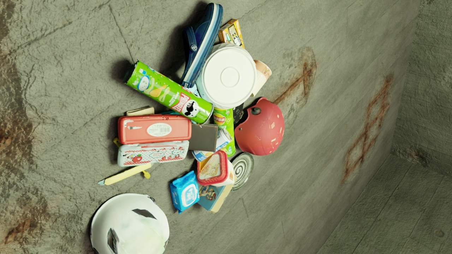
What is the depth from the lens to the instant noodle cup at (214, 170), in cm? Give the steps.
Edge pixels: (197, 177), (235, 177)
True span across the view ≈ 13.8 cm
Span in pixels = 235 − 197 = 38 px
Focal length ≈ 320 px
Distance from the camera = focal length × true span ÷ span in pixels = 320 × 13.8 ÷ 38 = 116.2 cm
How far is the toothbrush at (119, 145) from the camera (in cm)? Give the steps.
Edge pixels: (114, 138), (149, 178)
True span across the view ≈ 15.4 cm
Span in pixels = √((149 − 114)² + (178 − 138)²) = 53 px
Distance from the camera = focal length × true span ÷ span in pixels = 320 × 15.4 ÷ 53 = 93.0 cm
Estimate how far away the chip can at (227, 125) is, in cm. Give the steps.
Edge pixels: (225, 109), (228, 156)
True span across the view ≈ 16.8 cm
Span in pixels = √((228 − 225)² + (156 − 109)²) = 47 px
Distance from the camera = focal length × true span ÷ span in pixels = 320 × 16.8 ÷ 47 = 114.4 cm
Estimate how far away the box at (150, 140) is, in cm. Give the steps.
Edge pixels: (118, 138), (191, 133)
True span across the view ≈ 20.4 cm
Span in pixels = √((191 − 118)² + (138 − 133)²) = 73 px
Distance from the camera = focal length × true span ÷ span in pixels = 320 × 20.4 ÷ 73 = 89.4 cm
